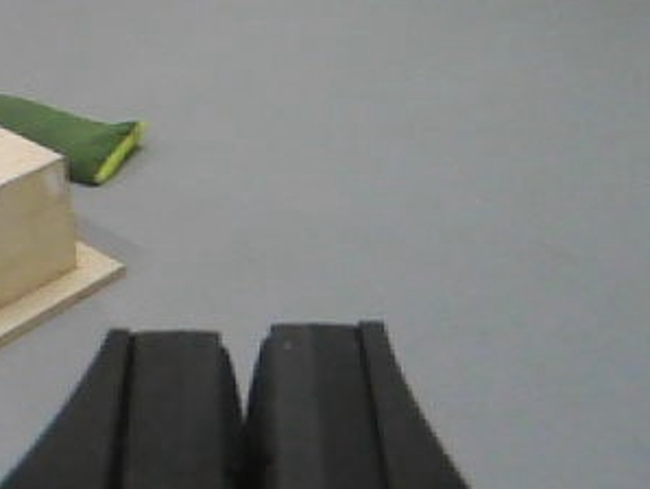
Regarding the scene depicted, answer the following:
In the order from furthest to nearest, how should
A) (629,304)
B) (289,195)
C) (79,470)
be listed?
(289,195)
(629,304)
(79,470)

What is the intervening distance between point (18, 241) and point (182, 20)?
1348mm

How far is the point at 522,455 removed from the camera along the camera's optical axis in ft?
4.783

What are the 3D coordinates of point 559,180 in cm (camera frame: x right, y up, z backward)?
(44.3, 12.4, -209.2)

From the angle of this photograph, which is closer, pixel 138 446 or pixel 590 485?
pixel 138 446

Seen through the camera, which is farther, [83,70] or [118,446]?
[83,70]

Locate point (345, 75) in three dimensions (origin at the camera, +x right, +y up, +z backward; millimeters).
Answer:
(50, 398, -2533)

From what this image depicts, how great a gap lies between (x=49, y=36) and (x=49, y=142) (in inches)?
31.71

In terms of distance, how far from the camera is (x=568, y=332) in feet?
5.508

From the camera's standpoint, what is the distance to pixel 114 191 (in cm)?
207.2

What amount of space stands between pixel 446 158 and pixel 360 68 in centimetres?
49.6

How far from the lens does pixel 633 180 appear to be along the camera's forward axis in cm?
208.8

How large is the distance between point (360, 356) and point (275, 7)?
291.2cm

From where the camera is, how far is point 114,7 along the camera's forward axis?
3000mm

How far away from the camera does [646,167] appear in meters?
2.132

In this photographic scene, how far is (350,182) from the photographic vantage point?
6.864ft

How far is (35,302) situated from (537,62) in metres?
1.405

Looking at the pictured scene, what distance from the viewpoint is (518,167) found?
2.138 meters

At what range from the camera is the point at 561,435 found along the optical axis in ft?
4.892

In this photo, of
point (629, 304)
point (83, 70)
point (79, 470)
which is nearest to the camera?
point (79, 470)

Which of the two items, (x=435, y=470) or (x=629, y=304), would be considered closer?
(x=435, y=470)

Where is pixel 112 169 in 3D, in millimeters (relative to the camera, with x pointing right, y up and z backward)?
(-421, 147, -2111)

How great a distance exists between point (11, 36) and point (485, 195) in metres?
1.460
